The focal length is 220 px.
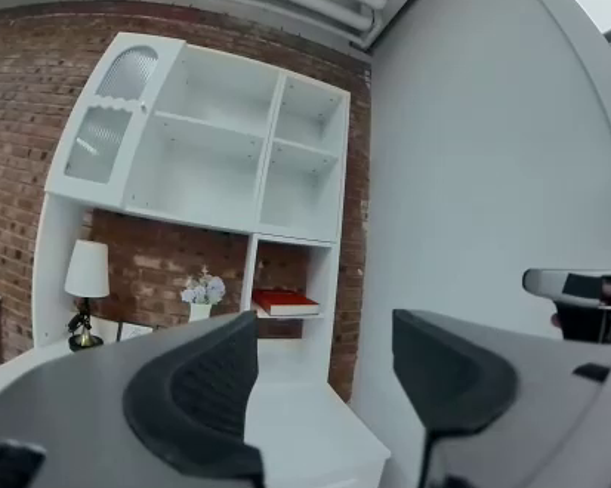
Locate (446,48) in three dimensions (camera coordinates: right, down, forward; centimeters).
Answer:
(63.1, -86.8, 64.6)

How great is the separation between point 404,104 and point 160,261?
1.365 m

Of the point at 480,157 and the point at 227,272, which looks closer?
the point at 480,157

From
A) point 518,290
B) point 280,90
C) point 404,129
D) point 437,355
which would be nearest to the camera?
point 437,355

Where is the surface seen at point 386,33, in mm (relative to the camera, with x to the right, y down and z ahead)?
(542, -1438, 1050)

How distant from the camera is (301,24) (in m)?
1.024

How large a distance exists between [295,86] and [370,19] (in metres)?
0.766

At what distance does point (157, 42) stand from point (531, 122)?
131.5cm

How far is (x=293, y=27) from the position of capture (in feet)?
3.403

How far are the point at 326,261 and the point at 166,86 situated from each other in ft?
2.788

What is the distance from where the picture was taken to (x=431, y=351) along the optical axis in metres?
0.069

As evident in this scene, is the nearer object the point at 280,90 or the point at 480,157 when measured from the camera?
the point at 480,157

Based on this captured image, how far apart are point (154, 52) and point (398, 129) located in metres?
1.131

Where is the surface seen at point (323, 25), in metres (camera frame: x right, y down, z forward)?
(0.077, -1.300, 0.950)

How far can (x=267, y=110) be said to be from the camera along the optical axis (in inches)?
36.86

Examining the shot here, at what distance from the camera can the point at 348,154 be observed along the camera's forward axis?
3.765ft

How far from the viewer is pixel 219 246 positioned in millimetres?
947

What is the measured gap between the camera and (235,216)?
2.975 feet

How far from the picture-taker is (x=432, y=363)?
68 mm

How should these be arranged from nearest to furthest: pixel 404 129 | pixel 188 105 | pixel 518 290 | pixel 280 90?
1. pixel 518 290
2. pixel 280 90
3. pixel 188 105
4. pixel 404 129

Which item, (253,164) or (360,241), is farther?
(360,241)

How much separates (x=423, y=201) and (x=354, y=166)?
0.482 m

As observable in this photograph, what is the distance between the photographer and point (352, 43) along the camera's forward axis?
3.883ft
